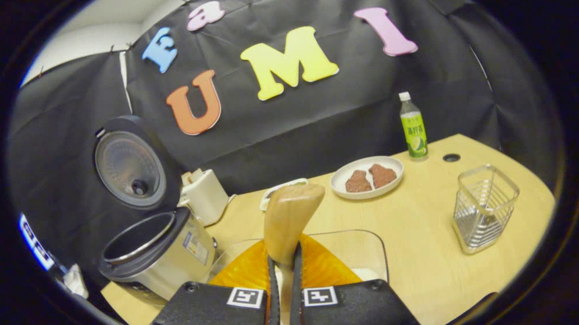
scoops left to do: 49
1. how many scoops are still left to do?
there are 49 scoops left to do.
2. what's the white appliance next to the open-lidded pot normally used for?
toasting bread
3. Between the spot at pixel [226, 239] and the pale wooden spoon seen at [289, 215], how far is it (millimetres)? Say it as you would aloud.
Four hundred thirty-one millimetres.
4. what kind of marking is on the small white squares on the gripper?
black blocky marker patterns
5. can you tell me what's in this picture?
a robot gripper holds a wooden utensil over a light wood table with an open cooker, a toaster, a plate of brown food, a green-labelled bottle and a wire basket, with colourful letters on a black backdrop behind.
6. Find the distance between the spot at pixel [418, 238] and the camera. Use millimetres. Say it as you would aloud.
Two hundred forty-two millimetres.
